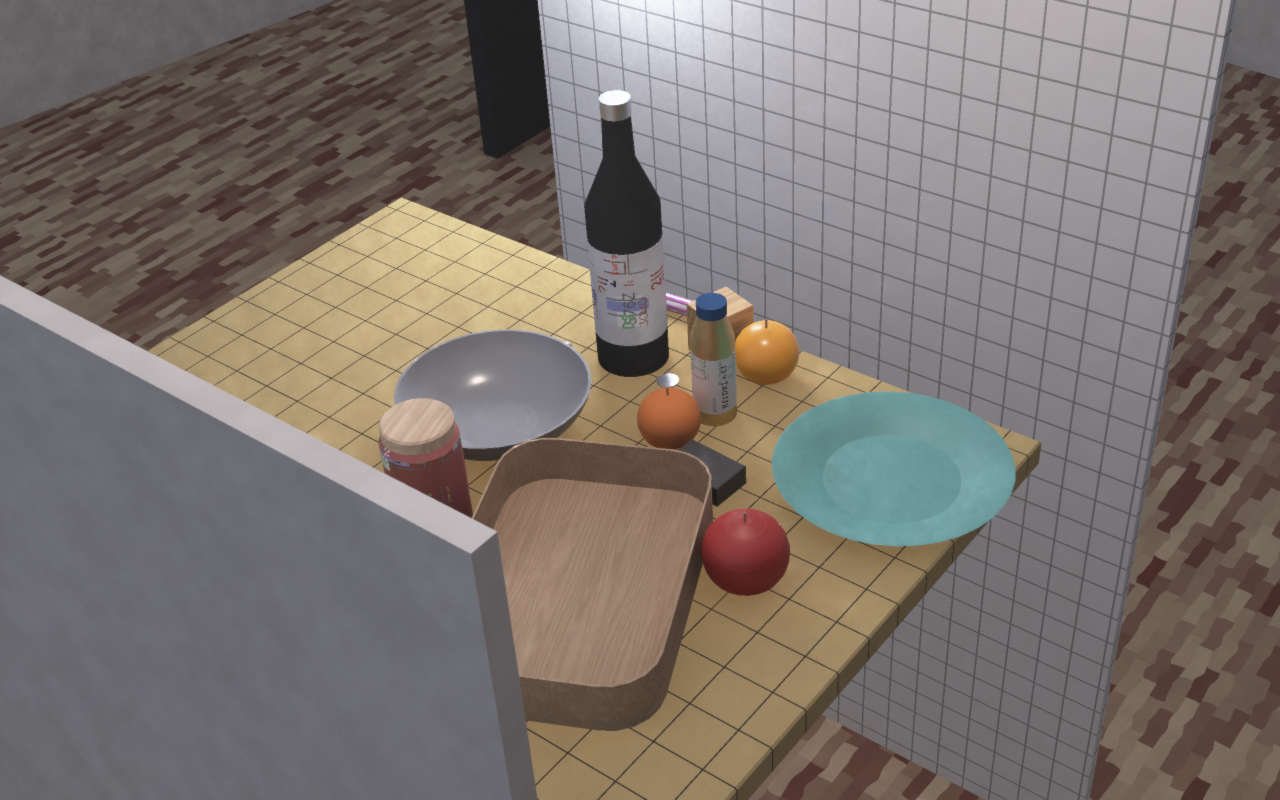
**Question:** Which is closer: the surface at <396, 462>, the bowl at <501, 387>?
1: the bowl at <501, 387>
2: the surface at <396, 462>
**Answer:** 2

**Question:** Which is closer: the surface at <468, 386>, the jar at <426, 451>?
1: the surface at <468, 386>
2: the jar at <426, 451>
**Answer:** 2

**Question:** I want to know how far the bottle at <713, 361> is from the camera.
1: 2.99 m
2: 1.50 m
**Answer:** 2

**Question:** Which one is more distant from the lens: the plate at <893, 468> or the surface at <874, 363>?
1: the plate at <893, 468>
2: the surface at <874, 363>
**Answer:** 2

**Question:** From where this photo was taken, how far away is the surface at <685, 542>?
1: 0.30 m
2: 0.84 m
3: 0.50 m
4: 1.41 m
**Answer:** 4

**Question:** How far away does the surface at <804, 498> sit from the point where this was shot?
1: 2.34 m
2: 1.43 m
3: 3.82 m
**Answer:** 2

